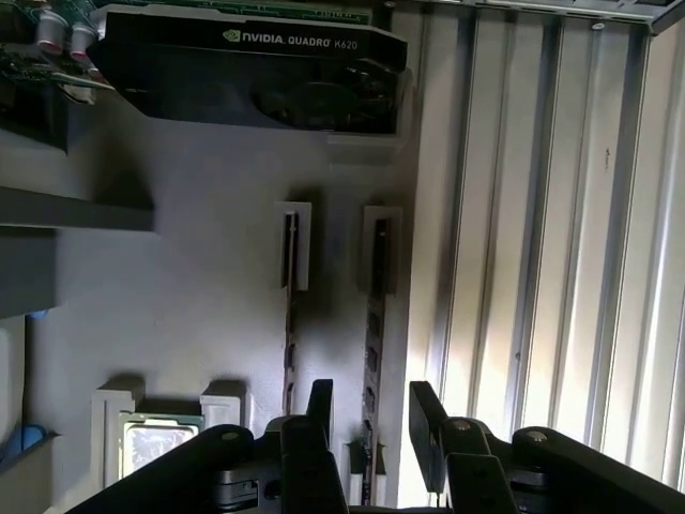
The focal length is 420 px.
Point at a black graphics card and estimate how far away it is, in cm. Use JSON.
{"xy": [257, 76], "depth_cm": 12.6}
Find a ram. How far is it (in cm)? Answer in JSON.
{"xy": [376, 320], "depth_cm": 18.3}
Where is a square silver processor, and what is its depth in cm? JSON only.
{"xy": [162, 441], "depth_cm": 18.3}
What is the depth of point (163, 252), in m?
0.188
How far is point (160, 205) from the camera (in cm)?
18.7
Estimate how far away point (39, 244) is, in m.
0.179
